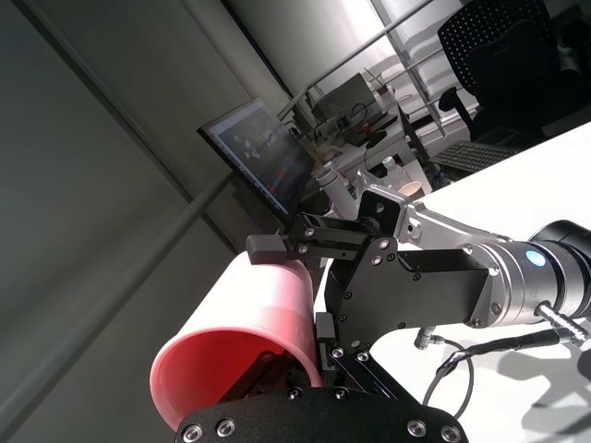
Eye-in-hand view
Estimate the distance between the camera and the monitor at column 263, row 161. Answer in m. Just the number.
1.19

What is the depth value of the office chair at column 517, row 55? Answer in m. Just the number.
1.62

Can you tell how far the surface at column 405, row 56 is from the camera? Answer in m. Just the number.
2.72

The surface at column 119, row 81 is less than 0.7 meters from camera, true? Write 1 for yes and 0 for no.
0

